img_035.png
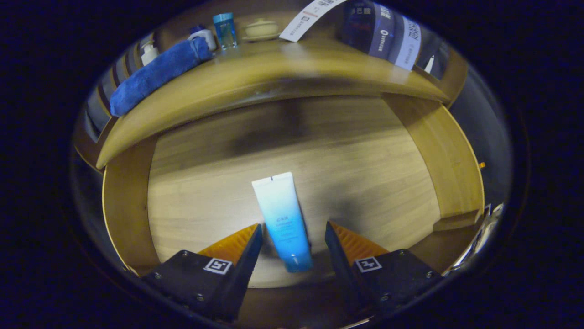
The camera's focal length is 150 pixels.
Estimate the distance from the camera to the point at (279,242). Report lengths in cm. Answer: 13.0 centimetres
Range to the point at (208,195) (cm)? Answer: 16.7 centimetres
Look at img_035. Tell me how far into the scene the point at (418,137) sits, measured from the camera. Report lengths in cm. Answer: 18.2 centimetres
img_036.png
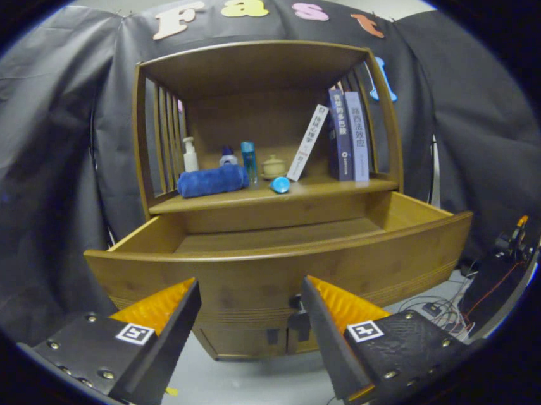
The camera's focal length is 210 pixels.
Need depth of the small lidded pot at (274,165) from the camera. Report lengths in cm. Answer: 60.0 centimetres
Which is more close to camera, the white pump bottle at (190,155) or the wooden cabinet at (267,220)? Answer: The wooden cabinet
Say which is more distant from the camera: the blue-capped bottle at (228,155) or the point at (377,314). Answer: The blue-capped bottle at (228,155)
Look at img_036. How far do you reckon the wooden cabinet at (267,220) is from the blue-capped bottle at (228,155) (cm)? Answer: 29.0 centimetres
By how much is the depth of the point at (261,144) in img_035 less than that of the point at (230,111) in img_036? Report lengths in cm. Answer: 45.5 centimetres
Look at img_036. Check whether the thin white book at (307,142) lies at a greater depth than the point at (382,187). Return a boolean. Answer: True
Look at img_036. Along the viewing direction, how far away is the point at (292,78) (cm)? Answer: 54.1 centimetres
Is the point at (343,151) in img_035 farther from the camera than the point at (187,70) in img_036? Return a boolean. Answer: False
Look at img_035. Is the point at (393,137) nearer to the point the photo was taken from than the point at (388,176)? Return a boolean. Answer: False
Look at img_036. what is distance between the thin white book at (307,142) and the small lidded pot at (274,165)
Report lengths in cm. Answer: 12.8 centimetres
